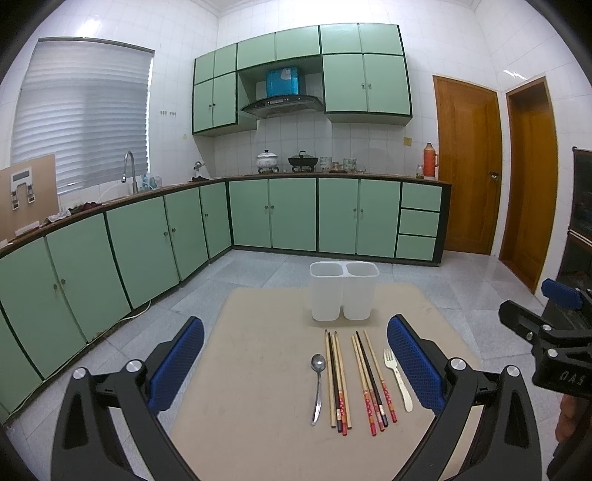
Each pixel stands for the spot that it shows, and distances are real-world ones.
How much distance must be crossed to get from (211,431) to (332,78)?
2262 millimetres

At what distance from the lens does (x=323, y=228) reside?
2.008 metres

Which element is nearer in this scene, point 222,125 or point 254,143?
point 222,125

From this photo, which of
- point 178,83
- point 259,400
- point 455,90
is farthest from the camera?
point 178,83

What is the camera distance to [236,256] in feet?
7.186

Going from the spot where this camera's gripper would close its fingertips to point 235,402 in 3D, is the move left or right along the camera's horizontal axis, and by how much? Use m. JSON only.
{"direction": "left", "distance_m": 0.096}

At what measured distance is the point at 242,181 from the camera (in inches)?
81.82

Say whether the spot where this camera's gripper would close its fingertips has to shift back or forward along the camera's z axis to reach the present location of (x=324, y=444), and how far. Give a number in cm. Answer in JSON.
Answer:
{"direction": "forward", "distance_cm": 9.7}

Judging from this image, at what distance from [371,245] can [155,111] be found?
2.448 meters

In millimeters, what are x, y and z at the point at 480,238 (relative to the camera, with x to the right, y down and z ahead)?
(2108, -157, 1947)

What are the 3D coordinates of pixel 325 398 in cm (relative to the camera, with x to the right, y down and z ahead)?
(4.7, 23.5, 30.8)

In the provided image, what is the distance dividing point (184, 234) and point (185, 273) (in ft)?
1.001

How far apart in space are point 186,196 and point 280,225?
90.4 centimetres

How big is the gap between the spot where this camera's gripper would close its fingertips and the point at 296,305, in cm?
44.5

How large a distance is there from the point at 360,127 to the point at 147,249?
220.6cm

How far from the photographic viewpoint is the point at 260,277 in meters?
1.782

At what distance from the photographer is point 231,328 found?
47.7 cm

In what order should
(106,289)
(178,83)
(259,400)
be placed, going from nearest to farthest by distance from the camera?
(259,400)
(106,289)
(178,83)

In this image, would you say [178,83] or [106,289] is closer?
[106,289]

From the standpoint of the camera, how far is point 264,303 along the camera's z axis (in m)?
0.575

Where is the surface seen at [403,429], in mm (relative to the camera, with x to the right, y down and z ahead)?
(159, 262, 228)

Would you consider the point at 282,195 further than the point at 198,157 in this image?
No

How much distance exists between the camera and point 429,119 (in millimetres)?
1729

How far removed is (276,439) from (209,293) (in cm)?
144.3

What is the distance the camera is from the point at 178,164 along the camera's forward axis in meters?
2.060

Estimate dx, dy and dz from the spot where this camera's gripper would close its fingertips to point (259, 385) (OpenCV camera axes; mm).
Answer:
(-61, 192, 204)

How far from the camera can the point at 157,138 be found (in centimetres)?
171.0
